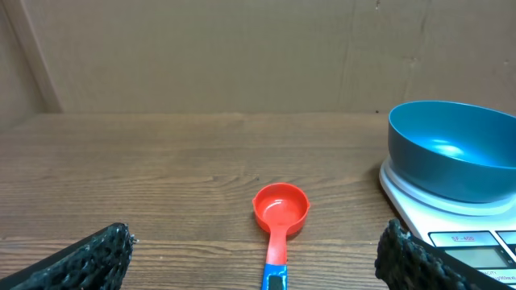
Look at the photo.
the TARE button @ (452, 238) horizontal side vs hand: right
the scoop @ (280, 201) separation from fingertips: 0.241 m
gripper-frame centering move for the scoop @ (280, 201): 0.027 m right, 0.138 m down
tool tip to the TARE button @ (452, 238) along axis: 0.131 m
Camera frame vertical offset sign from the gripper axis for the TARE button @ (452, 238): down
